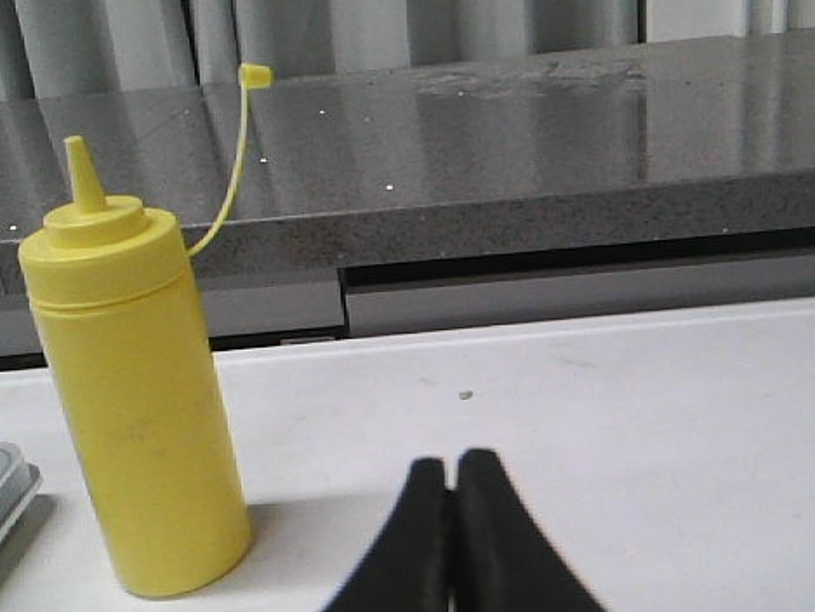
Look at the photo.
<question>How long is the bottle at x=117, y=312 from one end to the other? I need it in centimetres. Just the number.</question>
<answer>20.4</answer>
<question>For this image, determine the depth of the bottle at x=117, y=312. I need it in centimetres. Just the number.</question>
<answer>33.3</answer>
